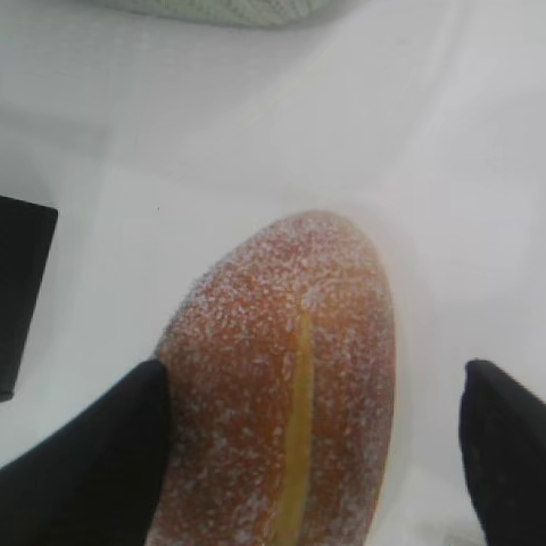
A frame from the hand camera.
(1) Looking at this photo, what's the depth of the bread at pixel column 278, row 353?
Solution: 12.1 centimeters
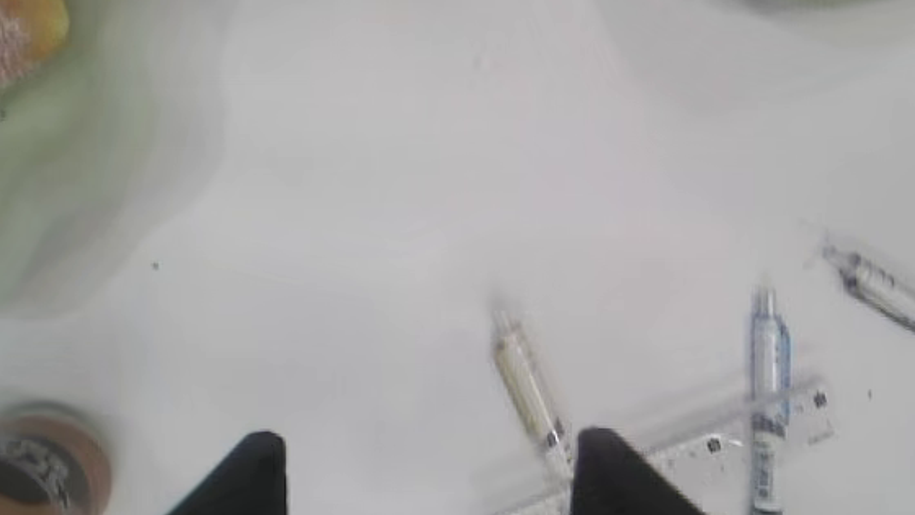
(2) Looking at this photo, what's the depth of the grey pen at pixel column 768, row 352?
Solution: 33.6 centimeters
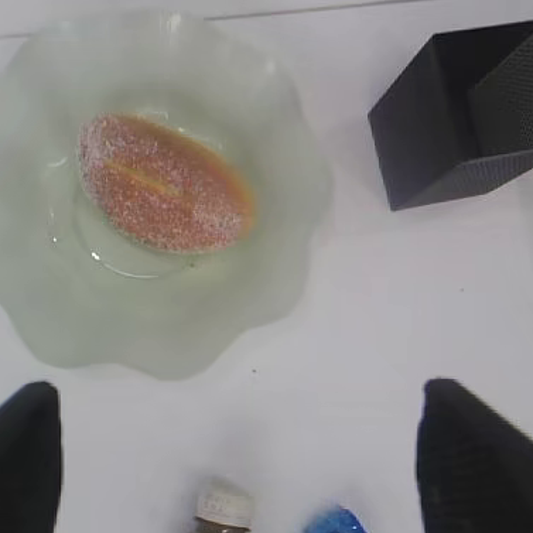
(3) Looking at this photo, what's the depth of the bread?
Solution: 38.9 centimeters
